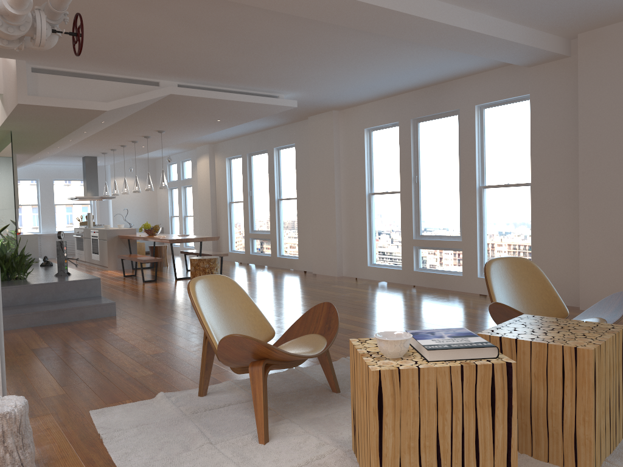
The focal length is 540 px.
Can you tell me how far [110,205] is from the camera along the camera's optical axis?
15.2m

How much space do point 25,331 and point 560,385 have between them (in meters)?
4.89

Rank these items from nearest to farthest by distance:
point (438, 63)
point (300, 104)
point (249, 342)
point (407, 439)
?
point (407, 439), point (249, 342), point (438, 63), point (300, 104)

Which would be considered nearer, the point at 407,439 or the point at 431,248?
the point at 407,439

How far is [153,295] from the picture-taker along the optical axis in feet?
24.1

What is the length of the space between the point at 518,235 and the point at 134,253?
7814 millimetres

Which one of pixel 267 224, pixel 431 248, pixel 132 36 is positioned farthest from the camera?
pixel 267 224

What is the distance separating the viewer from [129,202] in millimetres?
15403

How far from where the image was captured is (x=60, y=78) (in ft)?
19.0

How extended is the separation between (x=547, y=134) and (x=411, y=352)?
15.0 feet

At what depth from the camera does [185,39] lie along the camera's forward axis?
16.2 feet

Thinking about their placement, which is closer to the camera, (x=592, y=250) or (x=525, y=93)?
(x=592, y=250)

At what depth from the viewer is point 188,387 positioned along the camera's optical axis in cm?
343

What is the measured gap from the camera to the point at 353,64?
19.7 ft

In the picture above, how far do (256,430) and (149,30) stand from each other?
3590 millimetres

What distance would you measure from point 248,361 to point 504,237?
15.1ft

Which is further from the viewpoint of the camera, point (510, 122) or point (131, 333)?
point (510, 122)

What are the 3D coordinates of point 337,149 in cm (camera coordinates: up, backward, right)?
(137, -880, 43)

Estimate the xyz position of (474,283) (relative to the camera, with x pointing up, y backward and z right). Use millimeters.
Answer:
(-630, -6767, 2049)

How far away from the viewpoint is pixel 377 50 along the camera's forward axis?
5491 mm

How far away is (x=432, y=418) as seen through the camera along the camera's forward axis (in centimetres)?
199

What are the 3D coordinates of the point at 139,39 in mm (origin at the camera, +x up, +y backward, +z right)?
(1770, -4929, -1576)

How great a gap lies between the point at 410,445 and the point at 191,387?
184 cm
